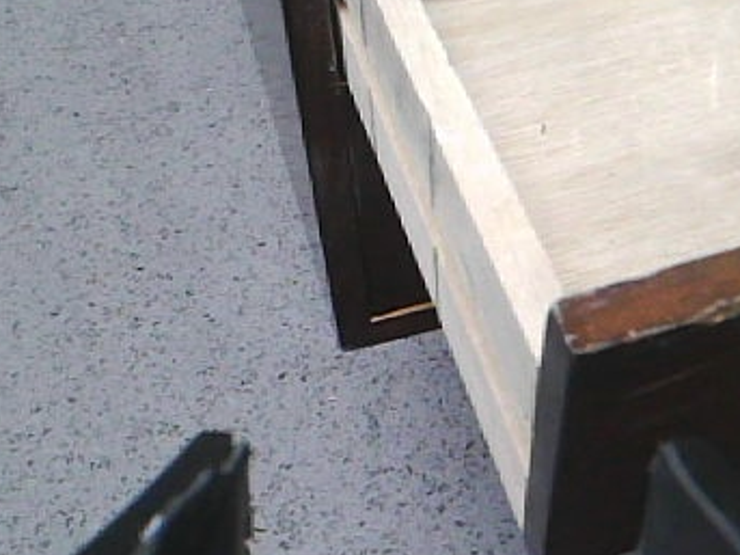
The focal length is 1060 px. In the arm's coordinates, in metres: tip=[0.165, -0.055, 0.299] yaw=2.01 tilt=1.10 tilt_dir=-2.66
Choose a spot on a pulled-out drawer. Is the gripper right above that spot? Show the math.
Pulled-out drawer: pixel (708, 335)
Spot straight below the gripper: below the image
Offset right in the image ≈ 0.036 m
Offset up in the image ≈ 0.034 m
Image right, in the arm's axes = (cos(yaw), sin(yaw)) = (cos(2.01), sin(2.01)) = (-0.425, 0.905)
Image up, in the arm's axes = (-sin(yaw), cos(yaw)) = (-0.905, -0.425)
Move = offset right × image right + offset up × image up = 0.036 × (-0.425, 0.905) + 0.034 × (-0.905, -0.425) = (-0.046, 0.018) m
Goal = tip + move = (0.165, -0.055) + (-0.046, 0.018) = (0.119, -0.037) m
Length of the move = √((-0.046)² + 0.018²) = 0.049 m
Lined up (within 0.02 m)? 0.049 ≥ 0.02, so no
